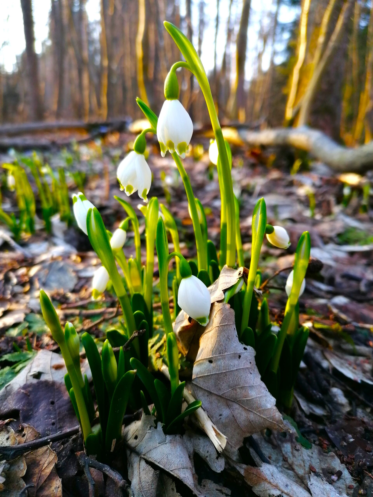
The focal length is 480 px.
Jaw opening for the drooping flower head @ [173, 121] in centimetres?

1.2

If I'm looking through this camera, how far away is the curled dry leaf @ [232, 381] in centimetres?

17.8

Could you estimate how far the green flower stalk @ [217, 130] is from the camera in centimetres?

17.5

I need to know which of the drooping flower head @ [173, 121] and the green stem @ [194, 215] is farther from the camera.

green stem

